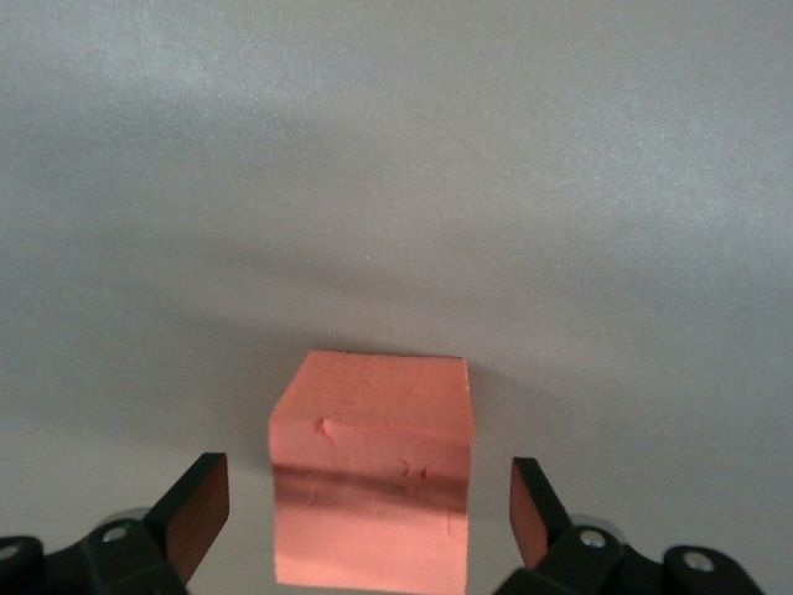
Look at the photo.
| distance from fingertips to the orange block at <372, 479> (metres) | 0.028 |
